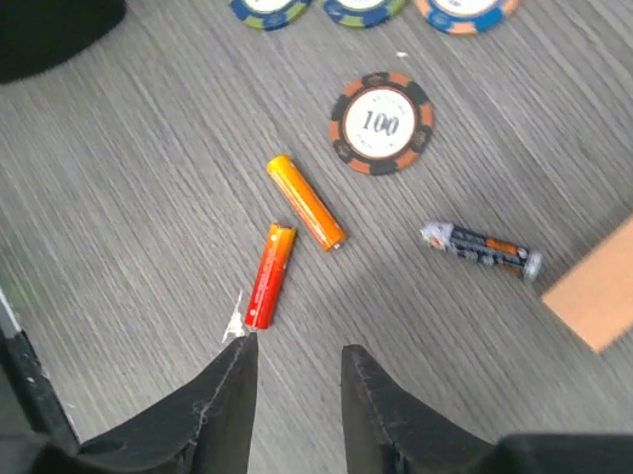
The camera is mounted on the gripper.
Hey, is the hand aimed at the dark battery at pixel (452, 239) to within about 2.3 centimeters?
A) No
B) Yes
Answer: A
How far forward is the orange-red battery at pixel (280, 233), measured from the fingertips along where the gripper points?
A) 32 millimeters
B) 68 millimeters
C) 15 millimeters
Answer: B
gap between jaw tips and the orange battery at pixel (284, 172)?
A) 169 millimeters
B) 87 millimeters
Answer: B
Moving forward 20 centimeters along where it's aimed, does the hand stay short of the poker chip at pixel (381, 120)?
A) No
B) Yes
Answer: A
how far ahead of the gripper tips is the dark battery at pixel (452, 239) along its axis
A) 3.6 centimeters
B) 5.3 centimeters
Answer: B
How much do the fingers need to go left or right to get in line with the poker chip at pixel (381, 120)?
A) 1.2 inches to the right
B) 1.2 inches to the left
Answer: A
